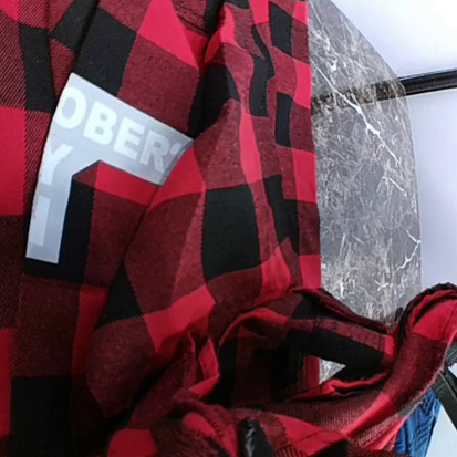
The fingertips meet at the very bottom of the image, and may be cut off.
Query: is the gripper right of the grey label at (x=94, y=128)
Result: yep
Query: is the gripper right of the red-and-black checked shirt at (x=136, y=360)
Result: yep
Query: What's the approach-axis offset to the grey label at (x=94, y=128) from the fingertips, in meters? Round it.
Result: Approximately 0.08 meters.
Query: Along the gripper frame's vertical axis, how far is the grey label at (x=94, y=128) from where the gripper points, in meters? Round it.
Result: Move the gripper 0.07 meters up.
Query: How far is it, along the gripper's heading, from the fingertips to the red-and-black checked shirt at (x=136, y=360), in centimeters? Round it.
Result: 3 centimeters along the approach axis.
